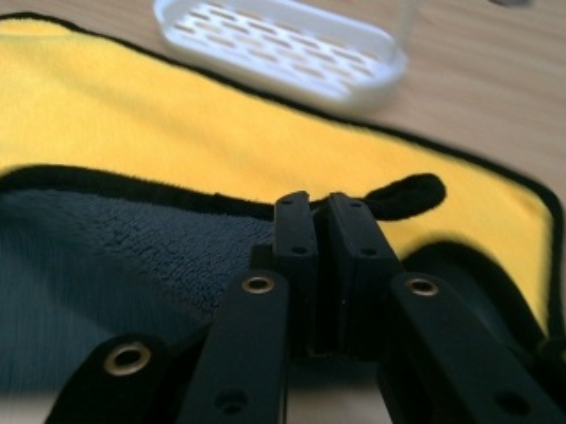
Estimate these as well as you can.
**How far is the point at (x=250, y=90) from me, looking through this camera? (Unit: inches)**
Around 9.3 inches.

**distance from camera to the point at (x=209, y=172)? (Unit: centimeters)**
Depth: 20.0 centimeters.

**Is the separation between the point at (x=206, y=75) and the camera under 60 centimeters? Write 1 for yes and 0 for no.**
1

